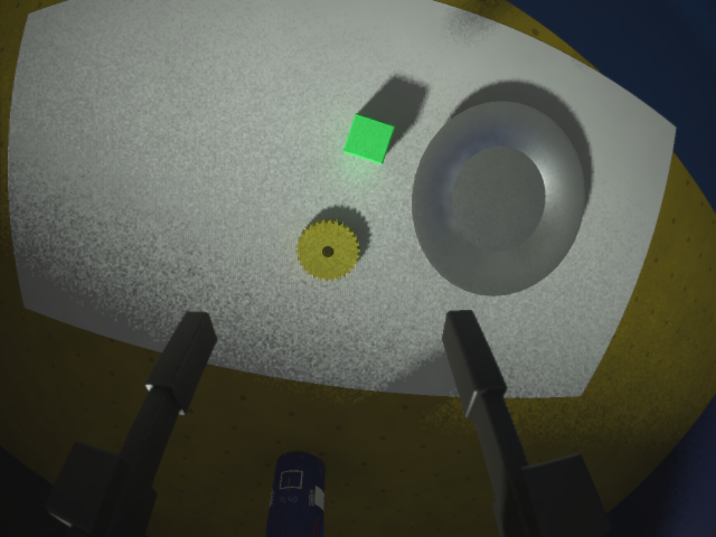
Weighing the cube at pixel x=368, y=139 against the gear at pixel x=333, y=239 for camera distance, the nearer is the cube.
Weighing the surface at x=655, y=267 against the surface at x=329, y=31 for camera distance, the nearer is the surface at x=329, y=31.
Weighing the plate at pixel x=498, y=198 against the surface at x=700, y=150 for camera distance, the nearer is the plate at pixel x=498, y=198.
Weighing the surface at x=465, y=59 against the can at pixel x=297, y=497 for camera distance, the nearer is the surface at x=465, y=59.
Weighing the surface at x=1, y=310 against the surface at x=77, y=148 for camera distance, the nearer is the surface at x=77, y=148.
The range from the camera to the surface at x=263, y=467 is 0.320 metres.
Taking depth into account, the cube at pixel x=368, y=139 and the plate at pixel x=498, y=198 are 0.105 metres apart.
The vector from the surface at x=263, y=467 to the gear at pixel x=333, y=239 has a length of 0.277 metres.
